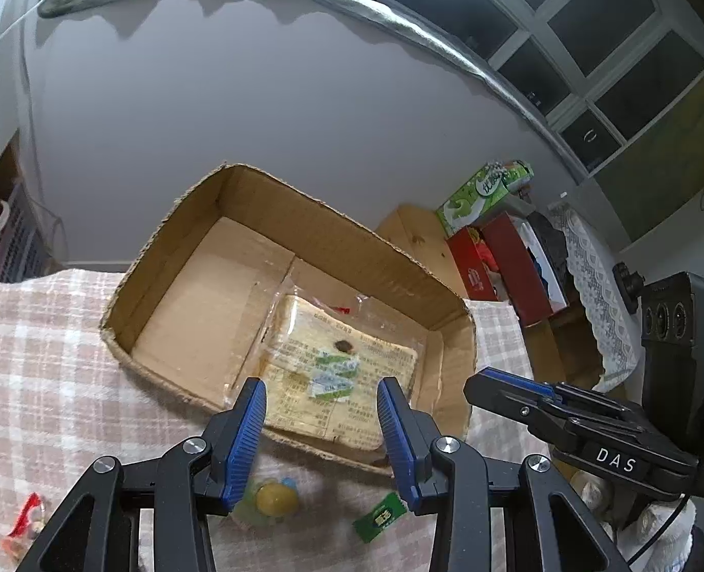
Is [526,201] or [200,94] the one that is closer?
[200,94]

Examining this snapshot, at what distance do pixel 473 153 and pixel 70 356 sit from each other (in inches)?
34.52

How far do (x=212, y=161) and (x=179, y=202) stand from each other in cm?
48.3

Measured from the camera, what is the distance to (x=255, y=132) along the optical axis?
1.799 feet

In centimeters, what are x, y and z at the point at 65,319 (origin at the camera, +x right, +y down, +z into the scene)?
(-20.5, 2.1, 15.5)

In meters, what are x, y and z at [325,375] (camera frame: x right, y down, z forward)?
(-0.016, 0.055, 0.188)

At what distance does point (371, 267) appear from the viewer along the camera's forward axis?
0.281 meters

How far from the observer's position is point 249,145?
1.873 feet

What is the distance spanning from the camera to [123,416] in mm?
154

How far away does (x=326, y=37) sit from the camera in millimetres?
400

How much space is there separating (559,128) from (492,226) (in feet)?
4.722

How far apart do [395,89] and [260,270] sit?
0.490 meters

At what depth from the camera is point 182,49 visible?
339 mm

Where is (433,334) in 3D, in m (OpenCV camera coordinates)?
(0.085, 0.049, 0.319)

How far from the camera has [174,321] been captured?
7.87 inches

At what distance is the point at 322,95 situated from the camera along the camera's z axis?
51.1cm

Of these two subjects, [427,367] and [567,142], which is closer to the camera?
[427,367]

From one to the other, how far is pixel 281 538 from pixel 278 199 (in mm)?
264

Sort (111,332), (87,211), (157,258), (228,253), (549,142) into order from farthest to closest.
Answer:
(549,142) > (87,211) > (228,253) > (157,258) > (111,332)

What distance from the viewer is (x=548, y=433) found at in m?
0.115

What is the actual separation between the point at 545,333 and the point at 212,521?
1.198 m

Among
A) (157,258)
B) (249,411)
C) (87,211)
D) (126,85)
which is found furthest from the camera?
(87,211)
